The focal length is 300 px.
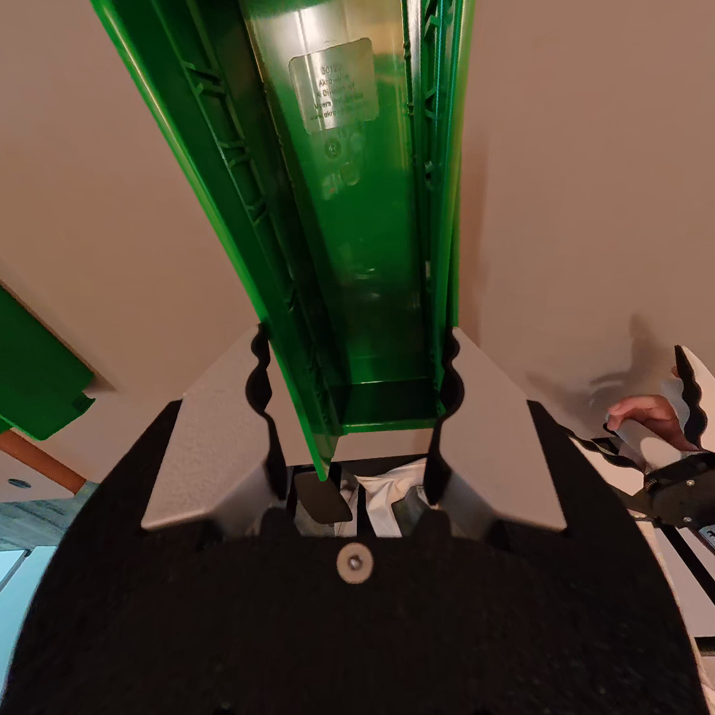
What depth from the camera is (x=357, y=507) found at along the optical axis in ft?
2.657

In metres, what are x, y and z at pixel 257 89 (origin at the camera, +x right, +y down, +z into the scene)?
(-0.048, -0.128, 0.143)

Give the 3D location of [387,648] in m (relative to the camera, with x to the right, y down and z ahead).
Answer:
(0.004, 0.040, 0.041)

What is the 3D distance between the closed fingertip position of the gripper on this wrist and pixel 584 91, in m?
0.235

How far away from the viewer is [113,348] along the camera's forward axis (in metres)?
0.365

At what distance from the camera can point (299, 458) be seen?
1.661 ft

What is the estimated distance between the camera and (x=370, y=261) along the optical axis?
0.194 m

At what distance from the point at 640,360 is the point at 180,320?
53.3cm

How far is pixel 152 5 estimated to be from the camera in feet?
0.300

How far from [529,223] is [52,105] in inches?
15.01

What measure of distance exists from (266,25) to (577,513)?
215mm

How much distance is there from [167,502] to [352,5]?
19.8 cm

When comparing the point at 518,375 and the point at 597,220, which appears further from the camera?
the point at 518,375

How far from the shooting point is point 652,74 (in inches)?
7.85

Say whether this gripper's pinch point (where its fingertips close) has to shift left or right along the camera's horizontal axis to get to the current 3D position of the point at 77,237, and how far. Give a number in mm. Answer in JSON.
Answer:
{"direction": "left", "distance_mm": 262}

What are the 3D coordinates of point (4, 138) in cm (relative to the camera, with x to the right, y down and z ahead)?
(-27.4, -17.0, 23.3)

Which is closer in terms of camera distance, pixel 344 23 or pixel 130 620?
pixel 130 620

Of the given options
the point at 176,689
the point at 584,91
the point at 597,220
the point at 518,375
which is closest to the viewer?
the point at 176,689

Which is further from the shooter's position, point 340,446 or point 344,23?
point 340,446

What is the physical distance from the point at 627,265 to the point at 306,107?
1.016 feet

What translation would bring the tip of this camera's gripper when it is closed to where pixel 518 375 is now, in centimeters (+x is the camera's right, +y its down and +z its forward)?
(20.1, 3.7, 22.0)

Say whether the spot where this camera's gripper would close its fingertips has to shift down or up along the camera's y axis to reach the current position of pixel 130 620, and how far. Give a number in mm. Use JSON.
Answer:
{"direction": "down", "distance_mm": 53}

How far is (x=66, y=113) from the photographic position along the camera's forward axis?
222 mm

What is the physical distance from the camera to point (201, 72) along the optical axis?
10.8 cm

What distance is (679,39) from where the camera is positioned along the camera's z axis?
189mm

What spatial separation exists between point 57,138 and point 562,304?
46.4cm

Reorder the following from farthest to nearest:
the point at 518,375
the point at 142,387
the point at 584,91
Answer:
1. the point at 142,387
2. the point at 518,375
3. the point at 584,91
